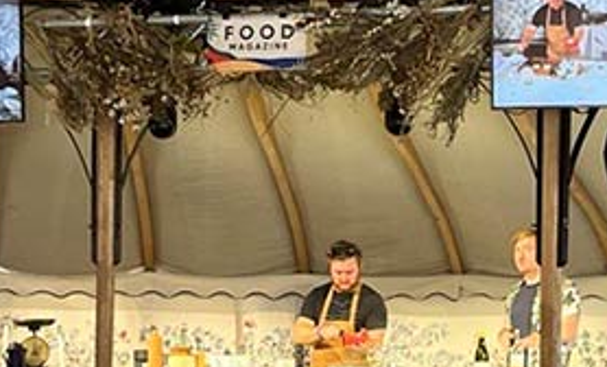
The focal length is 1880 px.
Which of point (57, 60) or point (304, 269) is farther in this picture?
point (304, 269)

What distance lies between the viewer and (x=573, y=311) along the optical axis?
386 inches

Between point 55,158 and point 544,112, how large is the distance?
4.22 m

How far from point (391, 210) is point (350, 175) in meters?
0.40

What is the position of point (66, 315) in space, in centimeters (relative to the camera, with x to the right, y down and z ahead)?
(-154, 86, 1229)

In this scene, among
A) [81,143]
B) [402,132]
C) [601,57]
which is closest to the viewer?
[601,57]

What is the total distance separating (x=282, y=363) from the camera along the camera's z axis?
1031 cm

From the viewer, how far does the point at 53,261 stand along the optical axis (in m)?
12.4

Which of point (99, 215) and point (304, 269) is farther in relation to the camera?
point (304, 269)

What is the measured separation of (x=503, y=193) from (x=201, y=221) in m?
2.03

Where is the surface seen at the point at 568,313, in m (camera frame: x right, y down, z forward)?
(1.38, 0.68, 9.78)

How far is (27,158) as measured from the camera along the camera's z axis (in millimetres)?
11819

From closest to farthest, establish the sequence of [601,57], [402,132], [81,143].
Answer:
[601,57] < [402,132] < [81,143]

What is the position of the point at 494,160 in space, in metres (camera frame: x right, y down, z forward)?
(1.15, -0.14, 11.31)

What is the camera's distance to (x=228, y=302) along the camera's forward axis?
1225cm

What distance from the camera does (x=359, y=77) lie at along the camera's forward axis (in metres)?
8.98

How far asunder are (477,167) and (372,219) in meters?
0.95

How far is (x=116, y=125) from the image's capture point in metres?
9.39

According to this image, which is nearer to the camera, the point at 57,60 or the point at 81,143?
the point at 57,60

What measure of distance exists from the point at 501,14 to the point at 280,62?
3.87 feet

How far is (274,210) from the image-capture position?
12.1 meters

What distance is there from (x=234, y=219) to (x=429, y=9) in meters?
3.80

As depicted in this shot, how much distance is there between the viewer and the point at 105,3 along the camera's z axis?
9.11 m
